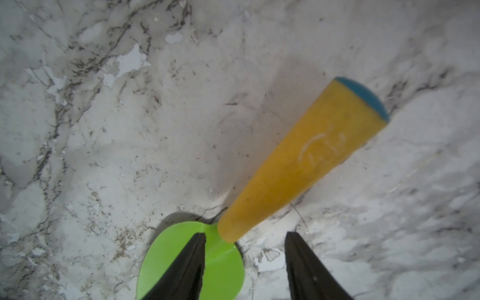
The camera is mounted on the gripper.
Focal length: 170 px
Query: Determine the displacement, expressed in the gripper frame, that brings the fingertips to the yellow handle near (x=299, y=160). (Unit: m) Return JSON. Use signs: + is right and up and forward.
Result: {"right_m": 0.024, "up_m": 0.053, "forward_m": -0.002}
